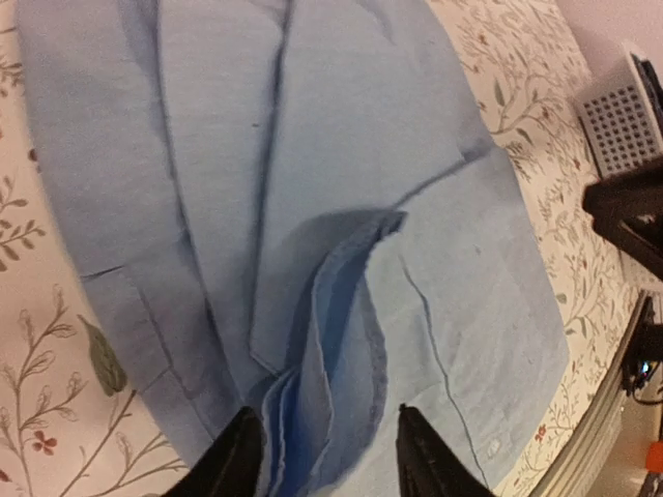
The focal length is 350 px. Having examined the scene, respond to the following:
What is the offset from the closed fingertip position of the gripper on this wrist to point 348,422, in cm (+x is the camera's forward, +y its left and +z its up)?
(3.1, -0.8, -1.8)

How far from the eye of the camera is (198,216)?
0.451 ft

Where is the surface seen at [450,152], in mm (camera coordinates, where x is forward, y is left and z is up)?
(197, -72, 54)

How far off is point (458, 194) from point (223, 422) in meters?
0.171

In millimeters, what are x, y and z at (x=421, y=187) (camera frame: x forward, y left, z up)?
(185, -50, 30)

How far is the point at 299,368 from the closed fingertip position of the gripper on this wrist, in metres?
0.049

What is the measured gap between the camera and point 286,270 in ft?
0.486

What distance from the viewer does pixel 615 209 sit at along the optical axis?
0.132 metres

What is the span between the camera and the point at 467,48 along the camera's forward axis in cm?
25.6

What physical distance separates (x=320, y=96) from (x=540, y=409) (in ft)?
0.853

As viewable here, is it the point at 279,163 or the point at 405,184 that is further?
the point at 405,184

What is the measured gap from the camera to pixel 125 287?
0.123 m

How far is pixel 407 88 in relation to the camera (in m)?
0.187

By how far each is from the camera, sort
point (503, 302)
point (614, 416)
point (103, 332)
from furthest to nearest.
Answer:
point (614, 416) > point (503, 302) > point (103, 332)

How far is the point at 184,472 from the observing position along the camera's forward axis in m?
0.126

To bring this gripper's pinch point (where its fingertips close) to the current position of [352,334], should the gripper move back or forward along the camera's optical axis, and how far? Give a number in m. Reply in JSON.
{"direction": "forward", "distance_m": 0.045}

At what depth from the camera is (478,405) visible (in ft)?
0.574

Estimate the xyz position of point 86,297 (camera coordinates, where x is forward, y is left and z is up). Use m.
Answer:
(0.119, 0.097, -0.022)

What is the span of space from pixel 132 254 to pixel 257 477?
9.4 centimetres

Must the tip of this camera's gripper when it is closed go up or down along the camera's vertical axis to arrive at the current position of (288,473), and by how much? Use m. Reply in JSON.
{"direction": "down", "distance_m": 0.044}

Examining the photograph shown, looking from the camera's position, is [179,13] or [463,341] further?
[463,341]

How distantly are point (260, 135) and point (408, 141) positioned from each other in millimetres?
81

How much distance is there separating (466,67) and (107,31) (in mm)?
255

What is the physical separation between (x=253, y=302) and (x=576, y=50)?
0.626 meters

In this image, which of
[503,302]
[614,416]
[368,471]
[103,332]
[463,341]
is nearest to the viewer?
[103,332]

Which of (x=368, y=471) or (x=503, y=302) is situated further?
(x=503, y=302)

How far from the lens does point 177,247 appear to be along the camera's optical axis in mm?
135
